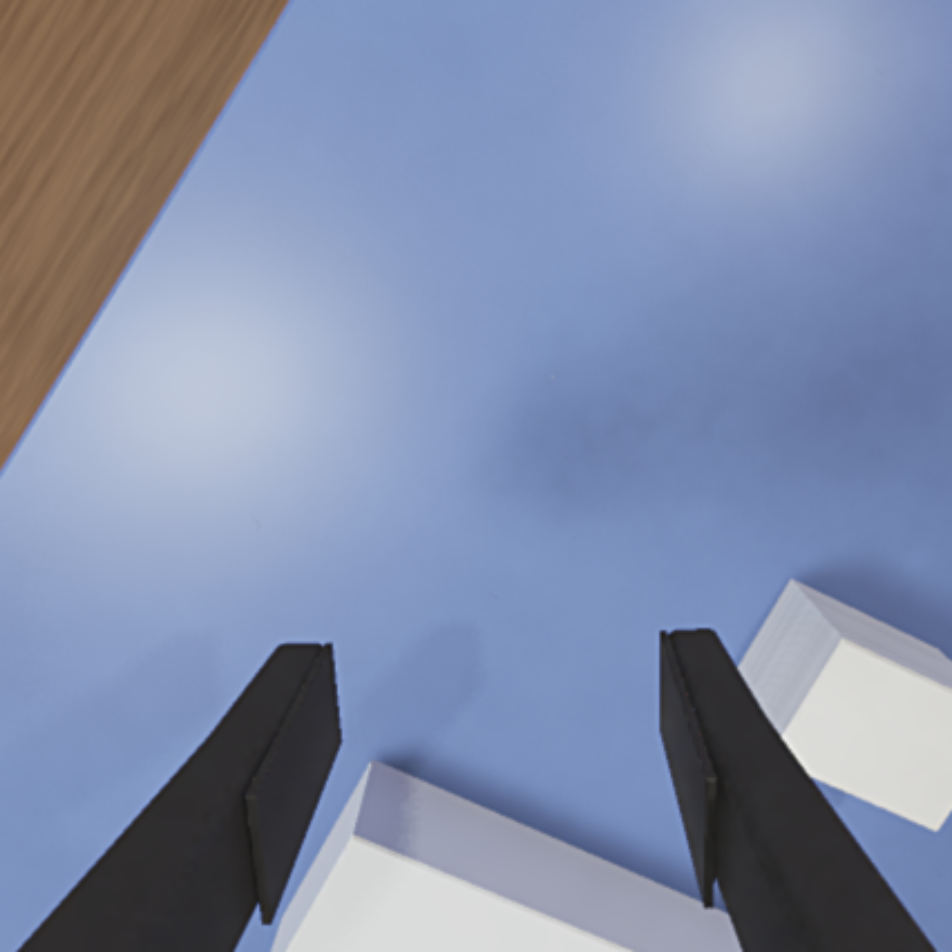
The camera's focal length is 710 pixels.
To be level with pixel (121,763), the gripper must still advance 88mm.
In the tool frame, the up-or-down offset from the tool line to pixel (430,92) is 125mm up.
From the end effector fingertips to the block at (870,705) it is 128mm.
Looking at the box at (486,919) and pixel (340,501), the one closer to the robot's fingers is pixel (340,501).
